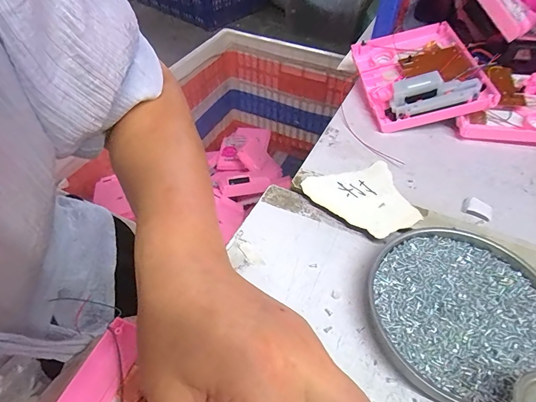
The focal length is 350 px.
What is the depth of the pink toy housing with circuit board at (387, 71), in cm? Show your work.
Opposite edges: (369, 109), (489, 78)
True size ≈ 15.7 cm
Size in pixels = √((489 - 369)² + (109 - 78)²) = 124 px
Depth = focal length · true size / size in pixels = 350 · 15.7 / 124 = 44.3 cm
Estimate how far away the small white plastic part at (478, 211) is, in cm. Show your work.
Opposite edges: (462, 202), (492, 214)
True size ≈ 3.1 cm
Size in pixels = √((492 - 462)² + (214 - 202)²) = 32 px
Depth = focal length · true size / size in pixels = 350 · 3.1 / 32 = 33.9 cm
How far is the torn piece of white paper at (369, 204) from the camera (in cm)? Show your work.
Opposite edges: (301, 183), (422, 218)
True size ≈ 12.4 cm
Size in pixels = √((422 - 301)² + (218 - 183)²) = 126 px
Depth = focal length · true size / size in pixels = 350 · 12.4 / 126 = 34.4 cm
